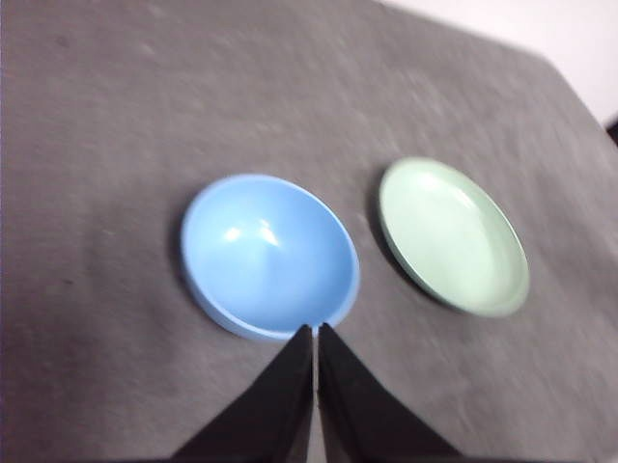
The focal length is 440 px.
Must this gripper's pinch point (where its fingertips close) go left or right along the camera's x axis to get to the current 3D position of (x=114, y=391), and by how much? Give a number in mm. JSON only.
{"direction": "left", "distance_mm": 126}

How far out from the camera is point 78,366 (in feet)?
0.89

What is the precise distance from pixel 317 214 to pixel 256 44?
28.0cm

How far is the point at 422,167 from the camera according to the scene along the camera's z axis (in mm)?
524

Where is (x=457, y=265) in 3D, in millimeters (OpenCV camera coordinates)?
(156, 37, 486)

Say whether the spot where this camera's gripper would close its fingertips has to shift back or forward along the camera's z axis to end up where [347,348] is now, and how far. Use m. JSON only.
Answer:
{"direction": "back", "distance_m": 0.020}

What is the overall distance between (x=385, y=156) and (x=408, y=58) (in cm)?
26.5

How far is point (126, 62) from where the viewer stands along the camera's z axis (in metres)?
0.42

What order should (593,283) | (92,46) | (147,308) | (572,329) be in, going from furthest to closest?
1. (593,283)
2. (572,329)
3. (92,46)
4. (147,308)

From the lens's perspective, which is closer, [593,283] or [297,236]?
[297,236]

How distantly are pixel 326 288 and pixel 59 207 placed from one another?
0.21m

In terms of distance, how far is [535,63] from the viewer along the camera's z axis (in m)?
1.00

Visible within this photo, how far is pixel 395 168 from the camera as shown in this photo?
1.615 ft

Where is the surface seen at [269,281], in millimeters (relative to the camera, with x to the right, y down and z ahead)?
(-38, 41, 361)

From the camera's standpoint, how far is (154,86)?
42.3cm

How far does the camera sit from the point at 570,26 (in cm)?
99.0

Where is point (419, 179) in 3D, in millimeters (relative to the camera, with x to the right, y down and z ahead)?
(124, -63, 525)

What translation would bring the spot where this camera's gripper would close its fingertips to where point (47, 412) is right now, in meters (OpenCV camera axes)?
(-0.155, 0.074, 0.129)

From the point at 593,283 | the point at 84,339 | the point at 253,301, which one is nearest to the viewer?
the point at 84,339

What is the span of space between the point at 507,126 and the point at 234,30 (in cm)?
48.1

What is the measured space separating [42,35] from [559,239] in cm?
66.5

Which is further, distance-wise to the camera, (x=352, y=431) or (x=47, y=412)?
(x=47, y=412)

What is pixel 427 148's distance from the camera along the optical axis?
1.951 ft

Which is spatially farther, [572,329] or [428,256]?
[572,329]

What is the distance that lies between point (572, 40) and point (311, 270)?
39.30 inches

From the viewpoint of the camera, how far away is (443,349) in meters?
0.42

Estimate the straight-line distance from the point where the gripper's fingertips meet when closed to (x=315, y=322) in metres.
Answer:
0.20
